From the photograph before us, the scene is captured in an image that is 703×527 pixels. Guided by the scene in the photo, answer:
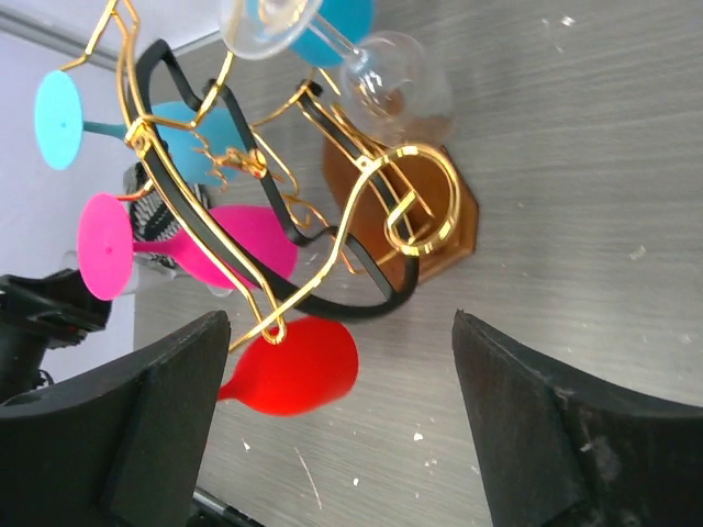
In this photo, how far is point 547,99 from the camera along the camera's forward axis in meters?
0.38

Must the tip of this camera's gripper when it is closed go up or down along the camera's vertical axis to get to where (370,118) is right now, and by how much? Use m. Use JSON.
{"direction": "up", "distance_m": 0.117}

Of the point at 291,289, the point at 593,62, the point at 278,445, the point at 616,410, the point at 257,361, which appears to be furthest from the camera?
the point at 278,445

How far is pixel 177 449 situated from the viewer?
0.346ft

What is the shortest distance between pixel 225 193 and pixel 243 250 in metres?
0.44

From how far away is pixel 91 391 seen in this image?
7.8 centimetres

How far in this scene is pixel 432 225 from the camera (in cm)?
43.1

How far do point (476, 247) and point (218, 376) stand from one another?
1.093 feet

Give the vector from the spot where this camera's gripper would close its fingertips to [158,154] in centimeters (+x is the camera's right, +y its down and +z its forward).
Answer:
(-9.9, -8.0, 8.4)

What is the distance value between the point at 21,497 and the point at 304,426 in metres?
0.52

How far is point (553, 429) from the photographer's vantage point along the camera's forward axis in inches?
3.10

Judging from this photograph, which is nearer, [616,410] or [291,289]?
[616,410]

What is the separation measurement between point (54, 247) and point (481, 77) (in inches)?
28.69

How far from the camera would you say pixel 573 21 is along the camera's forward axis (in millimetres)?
369

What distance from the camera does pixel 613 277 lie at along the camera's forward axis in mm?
352

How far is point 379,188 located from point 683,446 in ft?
1.35

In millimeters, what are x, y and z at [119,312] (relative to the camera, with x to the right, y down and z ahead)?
(-425, 82, 805)

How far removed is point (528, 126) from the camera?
0.39 m

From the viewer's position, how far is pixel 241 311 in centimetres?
62.2

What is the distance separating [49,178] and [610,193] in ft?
2.69

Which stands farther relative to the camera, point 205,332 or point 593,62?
point 593,62

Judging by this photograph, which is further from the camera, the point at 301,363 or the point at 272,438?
the point at 272,438

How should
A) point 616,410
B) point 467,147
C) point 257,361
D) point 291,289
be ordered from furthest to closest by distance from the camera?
point 467,147 > point 257,361 > point 291,289 > point 616,410

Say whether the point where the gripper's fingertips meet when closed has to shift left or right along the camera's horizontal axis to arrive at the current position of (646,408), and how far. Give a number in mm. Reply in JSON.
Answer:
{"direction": "right", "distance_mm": 48}

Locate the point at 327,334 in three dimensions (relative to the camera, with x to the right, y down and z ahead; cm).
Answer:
(-1.5, 5.6, 36.8)

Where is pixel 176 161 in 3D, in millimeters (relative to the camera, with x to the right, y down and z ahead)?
(-160, -101, 406)

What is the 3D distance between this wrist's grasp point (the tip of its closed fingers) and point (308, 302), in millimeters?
111
